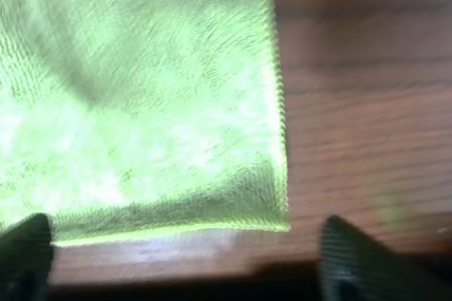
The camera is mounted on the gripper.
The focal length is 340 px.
Question: Is the cloth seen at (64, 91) at a distance of less than 30 mm from the tips of the gripper fingers? Return a boolean.
Answer: false

